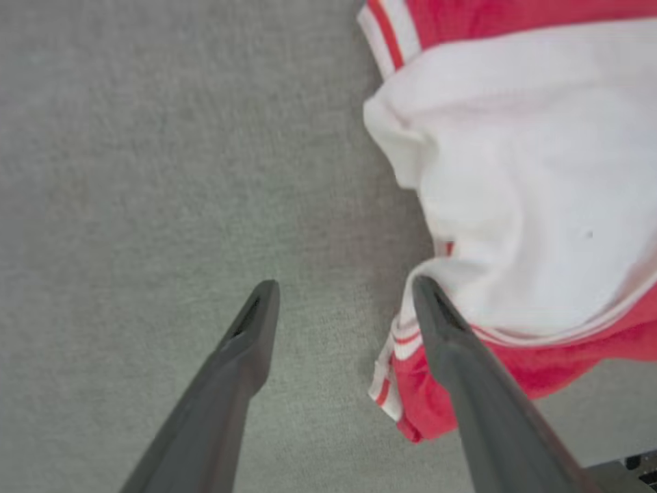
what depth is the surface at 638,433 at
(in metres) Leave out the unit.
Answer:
0.170
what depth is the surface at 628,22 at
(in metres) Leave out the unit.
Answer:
0.107
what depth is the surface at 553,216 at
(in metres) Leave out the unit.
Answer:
0.123
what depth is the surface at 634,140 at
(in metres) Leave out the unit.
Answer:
0.117
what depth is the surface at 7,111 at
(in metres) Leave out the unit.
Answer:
0.124
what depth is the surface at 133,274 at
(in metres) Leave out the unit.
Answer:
0.142
